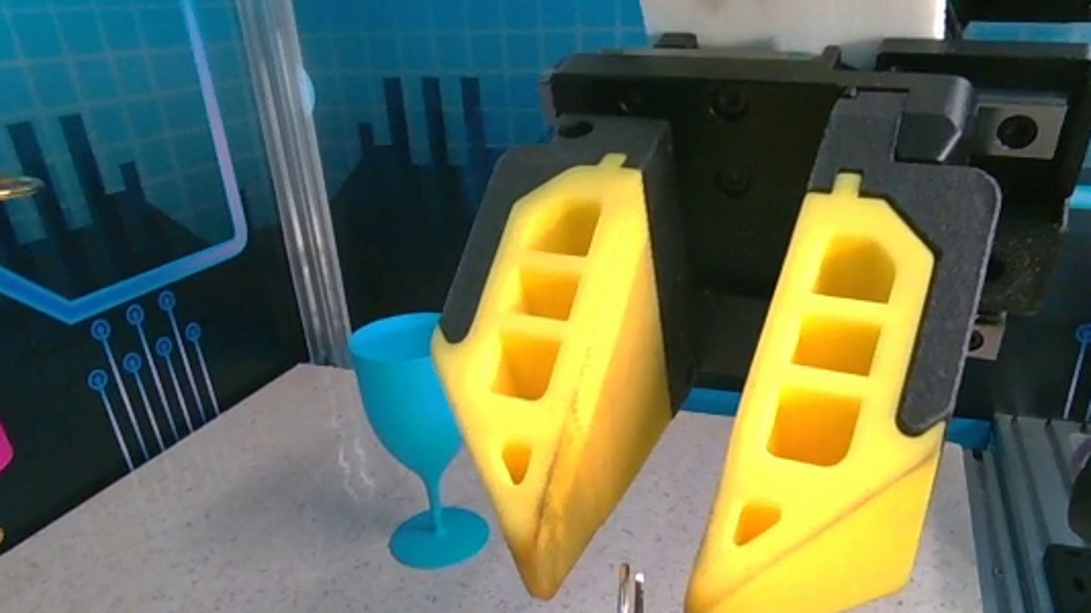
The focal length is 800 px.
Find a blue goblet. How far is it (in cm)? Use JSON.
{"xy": [403, 401], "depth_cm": 51.0}
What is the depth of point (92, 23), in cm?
63.6
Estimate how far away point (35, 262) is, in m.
0.62
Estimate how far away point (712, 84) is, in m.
0.13
